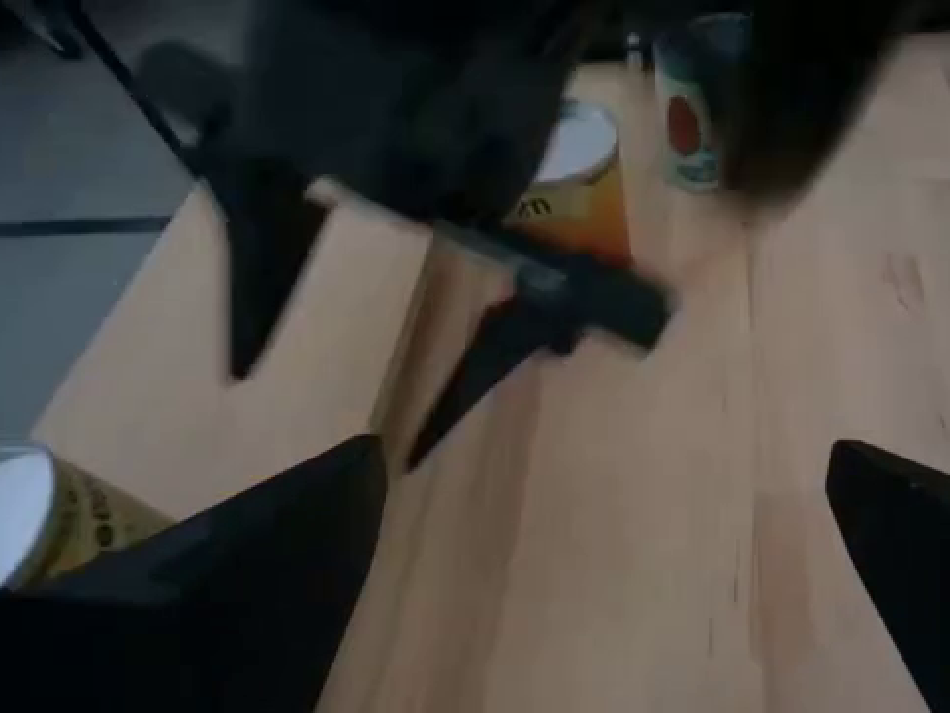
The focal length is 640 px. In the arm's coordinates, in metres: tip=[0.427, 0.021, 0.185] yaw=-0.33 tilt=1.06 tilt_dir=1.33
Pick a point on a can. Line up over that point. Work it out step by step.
Can: pixel (26, 517)
Spot straight below the gripper: below the image
Error right in the image ≈ -0.173 m
Error up in the image ≈ 0.027 m
Image right, in the arm's axes = (cos(yaw), sin(yaw)) = (cos(-0.33), sin(-0.33)) = (0.946, -0.324)
Image up, in the arm's axes = (-sin(yaw), cos(yaw)) = (0.324, 0.946)
Move = error right · image right + error up · image up = -0.173 · (0.946, -0.324) + 0.027 · (0.324, 0.946) = (-0.155, 0.082) m
New position = tip + move = (0.427, 0.021) + (-0.155, 0.082) = (0.272, 0.103) m
Distance to move = √((-0.155)² + 0.082²) = 0.175 m
Lined up already (within 0.02 m)? 0.175 ≥ 0.02, so no
